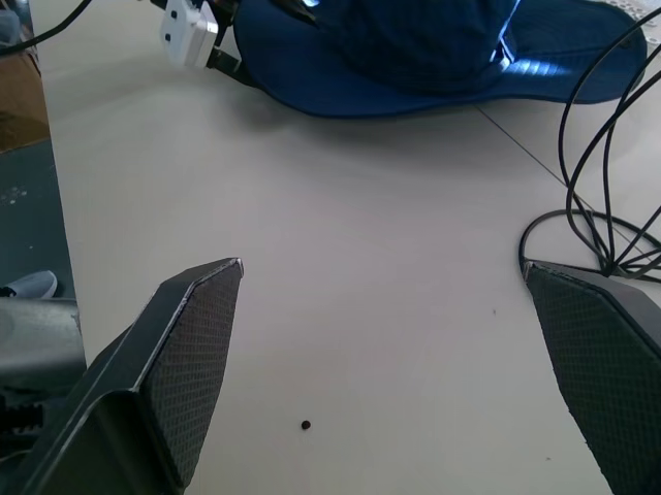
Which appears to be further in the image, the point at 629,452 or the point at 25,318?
the point at 25,318

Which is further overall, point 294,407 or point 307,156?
point 307,156

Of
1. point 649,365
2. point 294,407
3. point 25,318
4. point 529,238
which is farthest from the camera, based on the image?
point 25,318

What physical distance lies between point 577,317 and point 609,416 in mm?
19

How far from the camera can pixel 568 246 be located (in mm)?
289

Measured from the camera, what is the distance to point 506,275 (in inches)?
10.76

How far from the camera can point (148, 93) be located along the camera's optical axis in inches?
14.45

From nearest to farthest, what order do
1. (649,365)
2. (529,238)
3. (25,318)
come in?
(649,365)
(529,238)
(25,318)

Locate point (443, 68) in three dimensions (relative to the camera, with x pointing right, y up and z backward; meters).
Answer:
(0.092, 0.139, -0.314)

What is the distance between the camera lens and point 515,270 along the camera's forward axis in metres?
0.276

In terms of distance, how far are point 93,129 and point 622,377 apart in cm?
39.0

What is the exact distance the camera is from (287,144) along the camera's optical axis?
1.099 feet

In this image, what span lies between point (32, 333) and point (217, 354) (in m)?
0.435

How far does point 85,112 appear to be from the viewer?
13.94 inches

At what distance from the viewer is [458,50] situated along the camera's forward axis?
11.83 inches

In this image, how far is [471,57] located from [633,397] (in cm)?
29.7

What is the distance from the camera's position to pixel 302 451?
199 millimetres

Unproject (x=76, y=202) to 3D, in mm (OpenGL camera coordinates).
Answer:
(-185, 33, -301)

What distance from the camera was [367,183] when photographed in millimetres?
315

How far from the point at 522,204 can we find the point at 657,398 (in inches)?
10.90

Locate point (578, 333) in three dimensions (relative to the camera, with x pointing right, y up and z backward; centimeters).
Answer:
(5.0, -1.7, -8.0)

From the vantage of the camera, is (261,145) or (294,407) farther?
(261,145)

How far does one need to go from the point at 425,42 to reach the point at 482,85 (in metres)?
0.058
